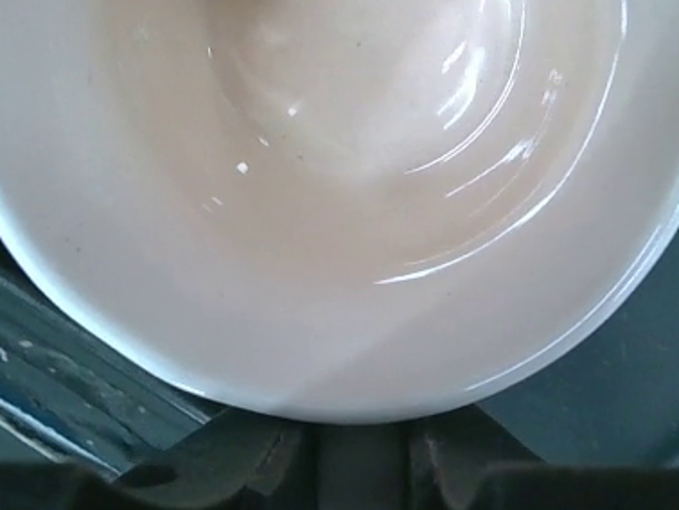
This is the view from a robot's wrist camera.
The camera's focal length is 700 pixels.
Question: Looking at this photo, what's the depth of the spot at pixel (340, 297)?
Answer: 0.111 metres.

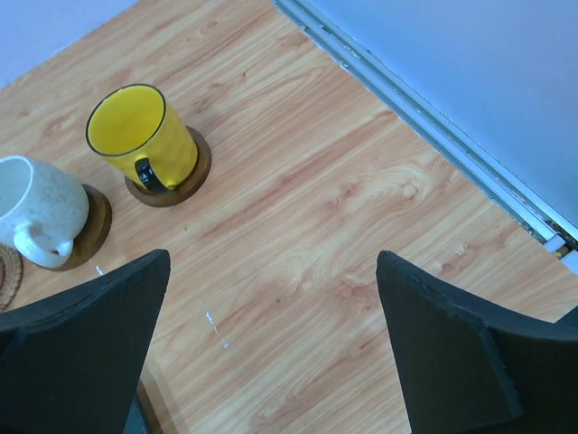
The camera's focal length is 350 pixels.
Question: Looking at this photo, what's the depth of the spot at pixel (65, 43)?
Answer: 0.571 metres.

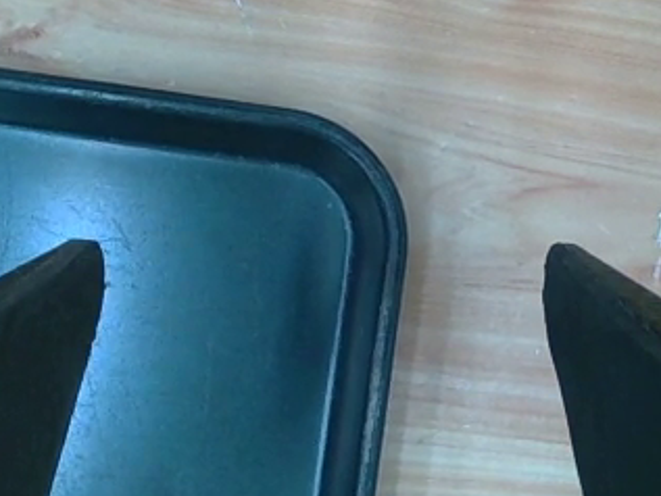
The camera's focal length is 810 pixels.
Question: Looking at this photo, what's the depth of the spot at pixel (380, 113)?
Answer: 0.254 metres.

